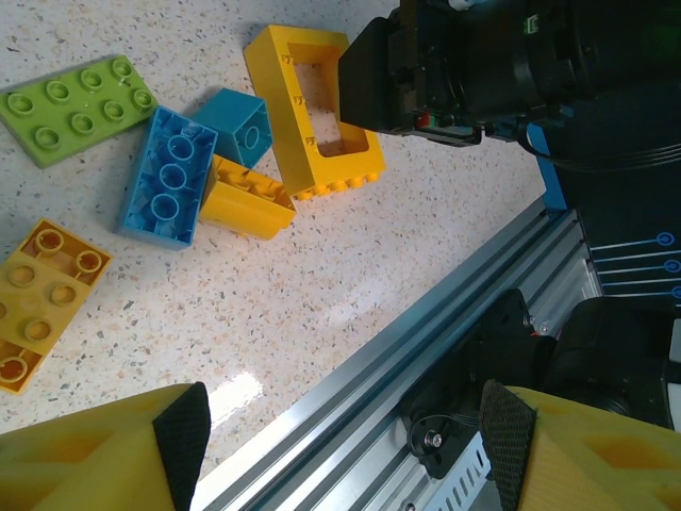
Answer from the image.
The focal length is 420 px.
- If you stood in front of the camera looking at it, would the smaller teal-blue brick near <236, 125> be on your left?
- No.
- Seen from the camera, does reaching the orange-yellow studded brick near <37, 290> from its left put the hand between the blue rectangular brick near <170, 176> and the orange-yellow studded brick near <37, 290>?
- No.
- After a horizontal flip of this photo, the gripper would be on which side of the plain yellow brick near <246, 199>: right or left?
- Left.
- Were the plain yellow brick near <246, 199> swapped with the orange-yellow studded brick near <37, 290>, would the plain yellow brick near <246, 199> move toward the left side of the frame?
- Yes.
